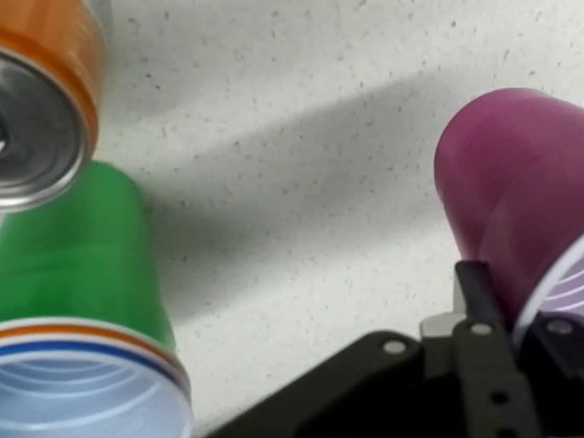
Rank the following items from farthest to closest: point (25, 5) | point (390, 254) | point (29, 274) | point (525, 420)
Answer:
point (390, 254) > point (29, 274) > point (25, 5) > point (525, 420)

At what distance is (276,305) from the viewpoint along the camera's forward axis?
1.321 ft

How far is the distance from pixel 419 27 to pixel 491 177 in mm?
151

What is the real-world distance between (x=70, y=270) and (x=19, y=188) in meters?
0.039

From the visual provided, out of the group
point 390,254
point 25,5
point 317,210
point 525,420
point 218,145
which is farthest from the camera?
point 390,254

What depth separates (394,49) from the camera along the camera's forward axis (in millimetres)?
297

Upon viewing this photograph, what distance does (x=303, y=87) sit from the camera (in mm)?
305

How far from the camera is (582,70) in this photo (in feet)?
1.046

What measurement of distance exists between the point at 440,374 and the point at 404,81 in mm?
217

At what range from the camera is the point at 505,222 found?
0.147 m

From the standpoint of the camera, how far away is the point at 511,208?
0.147 m

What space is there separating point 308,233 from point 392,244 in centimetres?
5.6

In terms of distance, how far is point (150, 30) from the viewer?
278 mm

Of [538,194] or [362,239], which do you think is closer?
[538,194]

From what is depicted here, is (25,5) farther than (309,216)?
No

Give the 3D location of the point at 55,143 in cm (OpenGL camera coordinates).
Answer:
(-6.7, 2.1, -18.9)

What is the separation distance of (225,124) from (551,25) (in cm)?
16.8

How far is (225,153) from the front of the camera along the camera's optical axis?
32.3 cm

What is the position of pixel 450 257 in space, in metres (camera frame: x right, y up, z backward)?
(0.103, -0.025, -0.397)

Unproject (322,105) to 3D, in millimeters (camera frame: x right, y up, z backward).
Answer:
(16, 56, -312)

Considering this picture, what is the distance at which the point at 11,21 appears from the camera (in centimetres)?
17.6

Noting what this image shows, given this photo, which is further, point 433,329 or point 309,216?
point 309,216

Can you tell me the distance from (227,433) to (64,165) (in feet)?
0.392
